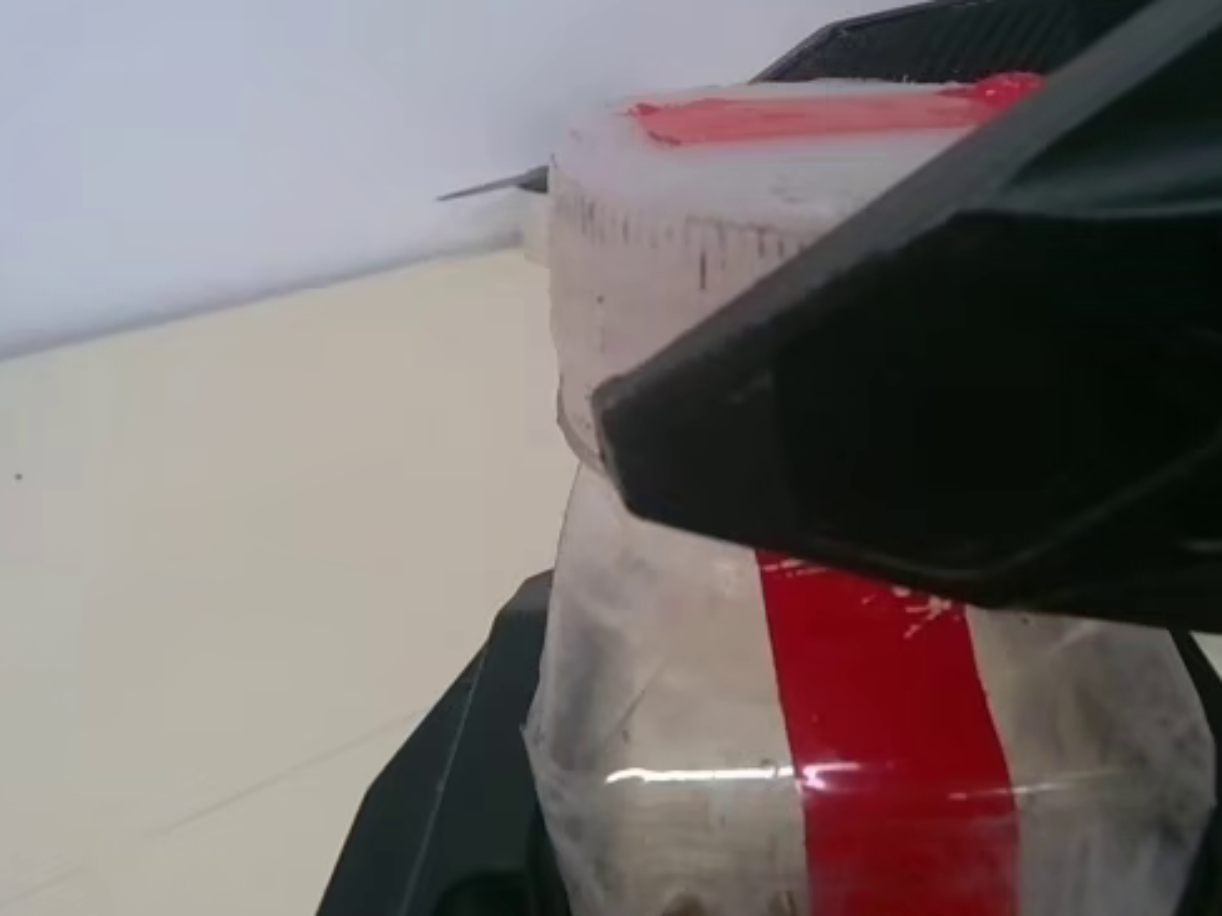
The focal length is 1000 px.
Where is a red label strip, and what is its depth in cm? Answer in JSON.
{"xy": [912, 841], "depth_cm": 5.6}
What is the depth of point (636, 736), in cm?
6.1
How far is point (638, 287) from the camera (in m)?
0.06
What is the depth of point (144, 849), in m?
0.24
